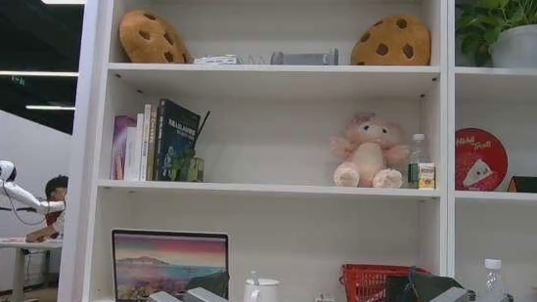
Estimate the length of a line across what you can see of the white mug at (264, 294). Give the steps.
Physical span ≈ 8.2 cm
Opposite edges: (244, 294), (278, 294)
Span in pixels = 278 − 244 = 34 px
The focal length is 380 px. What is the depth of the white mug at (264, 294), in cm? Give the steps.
Distance = focal length × physical span ÷ span in pixels = 380 × 8.2 ÷ 34 = 91.6 cm
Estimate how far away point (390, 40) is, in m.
1.186
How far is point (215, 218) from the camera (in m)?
1.301
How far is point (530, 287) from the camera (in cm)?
122.0
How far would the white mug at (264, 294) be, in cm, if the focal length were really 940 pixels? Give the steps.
Distance = focal length × physical span ÷ span in pixels = 940 × 8.2 ÷ 34 = 226.7 cm
